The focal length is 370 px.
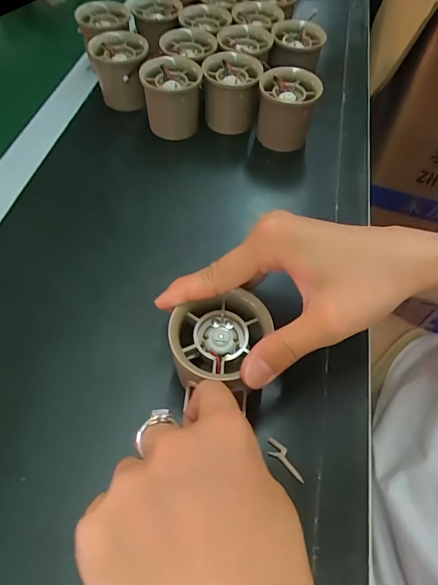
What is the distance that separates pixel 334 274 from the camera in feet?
0.58

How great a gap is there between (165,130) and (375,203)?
0.31m

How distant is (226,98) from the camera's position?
0.34 metres

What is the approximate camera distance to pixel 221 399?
0.524 ft

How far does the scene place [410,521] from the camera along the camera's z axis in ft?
0.94

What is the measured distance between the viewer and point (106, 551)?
0.12 meters

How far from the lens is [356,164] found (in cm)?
45.0

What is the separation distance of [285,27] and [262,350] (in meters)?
0.38

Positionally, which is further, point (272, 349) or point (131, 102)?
point (131, 102)

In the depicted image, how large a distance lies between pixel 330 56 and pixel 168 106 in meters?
0.28

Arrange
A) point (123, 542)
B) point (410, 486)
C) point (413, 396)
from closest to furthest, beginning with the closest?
point (123, 542) → point (410, 486) → point (413, 396)

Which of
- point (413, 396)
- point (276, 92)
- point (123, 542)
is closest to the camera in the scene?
point (123, 542)

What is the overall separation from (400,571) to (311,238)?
292 mm

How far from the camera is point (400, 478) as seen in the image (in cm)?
30.4

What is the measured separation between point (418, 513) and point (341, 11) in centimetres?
69.6

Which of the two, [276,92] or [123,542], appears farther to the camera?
[276,92]

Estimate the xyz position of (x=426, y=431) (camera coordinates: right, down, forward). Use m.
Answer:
(0.187, 0.125, 0.332)

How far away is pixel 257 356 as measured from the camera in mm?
182

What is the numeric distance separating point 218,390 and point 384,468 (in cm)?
24.0

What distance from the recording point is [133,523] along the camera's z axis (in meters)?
0.12

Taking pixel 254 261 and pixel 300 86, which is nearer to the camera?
pixel 254 261

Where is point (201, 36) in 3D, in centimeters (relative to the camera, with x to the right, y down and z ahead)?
(-1.8, -26.5, 38.2)

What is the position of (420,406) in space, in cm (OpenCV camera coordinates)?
(19.9, 11.2, 36.4)
